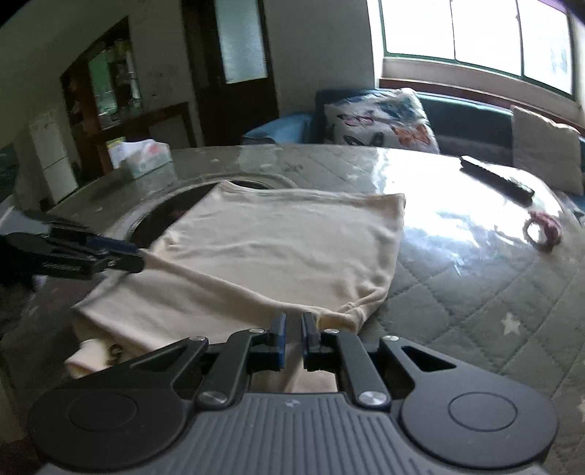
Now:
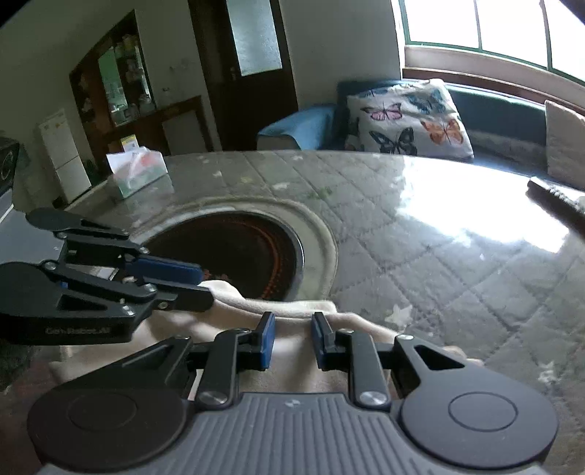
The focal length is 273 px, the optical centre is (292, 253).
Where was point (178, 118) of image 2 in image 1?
[165, 123]
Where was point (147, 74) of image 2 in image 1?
[137, 79]
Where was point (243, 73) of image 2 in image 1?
[229, 81]
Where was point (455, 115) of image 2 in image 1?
[424, 121]
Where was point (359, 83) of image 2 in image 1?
[336, 92]
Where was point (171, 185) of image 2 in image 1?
[174, 169]
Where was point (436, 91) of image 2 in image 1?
[407, 100]
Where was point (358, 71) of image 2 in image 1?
[336, 81]
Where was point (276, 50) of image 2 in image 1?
[262, 60]
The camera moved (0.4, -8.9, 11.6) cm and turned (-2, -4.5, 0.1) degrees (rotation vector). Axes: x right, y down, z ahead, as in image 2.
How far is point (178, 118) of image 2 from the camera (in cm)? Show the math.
Match in image 1: (165, 123)
Lens distortion: too large to triangulate
Estimated depth: about 232.4 cm
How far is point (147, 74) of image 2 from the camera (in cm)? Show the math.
Match in image 1: (137, 79)
Lens distortion: too large to triangulate
Estimated depth: about 213.0 cm
